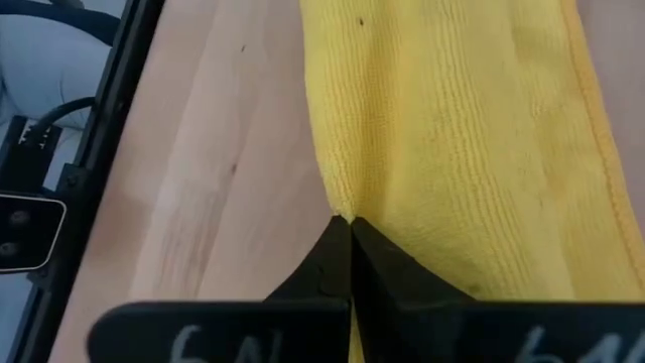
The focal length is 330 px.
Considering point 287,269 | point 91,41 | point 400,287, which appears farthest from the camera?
point 91,41

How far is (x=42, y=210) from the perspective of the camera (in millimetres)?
187

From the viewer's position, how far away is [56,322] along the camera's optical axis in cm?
21.0

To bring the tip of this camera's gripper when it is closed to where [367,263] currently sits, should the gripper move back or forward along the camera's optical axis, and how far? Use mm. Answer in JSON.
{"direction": "back", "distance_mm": 33}

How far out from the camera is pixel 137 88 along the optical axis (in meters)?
0.213

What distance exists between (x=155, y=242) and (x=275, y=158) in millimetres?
89

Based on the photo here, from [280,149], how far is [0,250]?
6.33 inches

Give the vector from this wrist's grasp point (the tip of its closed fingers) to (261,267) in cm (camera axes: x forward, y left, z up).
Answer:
(5.8, 4.2, -2.5)

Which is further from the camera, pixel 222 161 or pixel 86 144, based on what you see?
pixel 86 144

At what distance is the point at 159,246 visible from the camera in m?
0.190

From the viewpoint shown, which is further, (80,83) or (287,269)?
(80,83)

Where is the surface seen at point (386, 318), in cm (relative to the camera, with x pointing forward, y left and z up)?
(6.2, -1.2, -2.6)

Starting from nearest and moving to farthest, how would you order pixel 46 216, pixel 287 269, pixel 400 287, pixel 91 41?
pixel 400 287
pixel 287 269
pixel 46 216
pixel 91 41

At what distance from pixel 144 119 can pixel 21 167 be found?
0.069 metres

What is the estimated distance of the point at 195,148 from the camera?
0.625 ft

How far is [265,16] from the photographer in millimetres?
187

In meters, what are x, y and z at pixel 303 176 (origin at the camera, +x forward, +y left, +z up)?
(0.166, 0.010, 0.003)

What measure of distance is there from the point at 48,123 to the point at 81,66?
7.3 cm

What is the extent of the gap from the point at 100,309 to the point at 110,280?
0.060ft

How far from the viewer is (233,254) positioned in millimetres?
173

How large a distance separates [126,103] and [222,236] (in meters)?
0.117

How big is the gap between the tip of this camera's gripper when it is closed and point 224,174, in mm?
100

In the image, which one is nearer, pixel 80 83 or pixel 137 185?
pixel 137 185

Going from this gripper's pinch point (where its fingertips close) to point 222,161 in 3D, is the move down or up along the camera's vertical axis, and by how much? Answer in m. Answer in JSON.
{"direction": "up", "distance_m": 0.030}

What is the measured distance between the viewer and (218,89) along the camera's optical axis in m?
0.191

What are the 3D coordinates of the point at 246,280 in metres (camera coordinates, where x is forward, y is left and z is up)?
(0.169, 0.040, -0.051)

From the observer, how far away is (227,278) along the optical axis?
6.79 inches
